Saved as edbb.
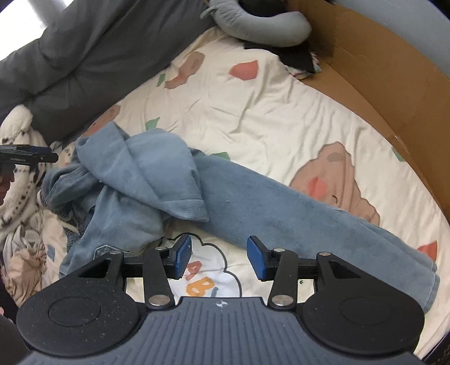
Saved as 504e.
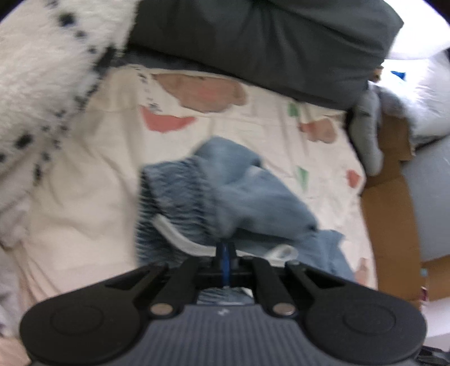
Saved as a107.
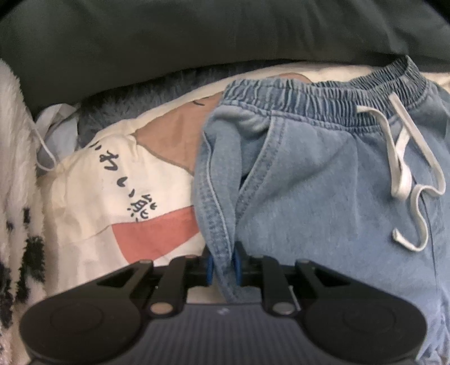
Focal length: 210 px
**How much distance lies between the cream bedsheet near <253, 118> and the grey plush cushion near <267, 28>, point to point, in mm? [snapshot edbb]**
265mm.

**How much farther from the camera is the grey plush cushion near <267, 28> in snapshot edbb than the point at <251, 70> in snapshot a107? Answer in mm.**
215mm.

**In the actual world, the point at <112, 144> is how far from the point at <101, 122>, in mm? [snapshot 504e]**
32mm.

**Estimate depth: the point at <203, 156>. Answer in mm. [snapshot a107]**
142mm.

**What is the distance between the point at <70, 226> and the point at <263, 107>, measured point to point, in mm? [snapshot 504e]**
370mm.

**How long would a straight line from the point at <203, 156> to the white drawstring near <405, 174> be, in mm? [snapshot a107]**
178mm.

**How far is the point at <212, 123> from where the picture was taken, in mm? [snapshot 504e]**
297mm.

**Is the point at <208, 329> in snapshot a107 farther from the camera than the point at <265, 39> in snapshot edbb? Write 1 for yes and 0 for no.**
0

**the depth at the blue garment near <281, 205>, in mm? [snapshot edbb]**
330mm.

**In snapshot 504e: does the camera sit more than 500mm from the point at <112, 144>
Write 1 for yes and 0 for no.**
0

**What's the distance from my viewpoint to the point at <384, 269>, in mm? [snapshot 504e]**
582mm.

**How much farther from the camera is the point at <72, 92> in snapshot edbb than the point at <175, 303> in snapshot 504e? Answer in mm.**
440mm.

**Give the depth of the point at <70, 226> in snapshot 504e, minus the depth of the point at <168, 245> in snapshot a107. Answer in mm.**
25mm.

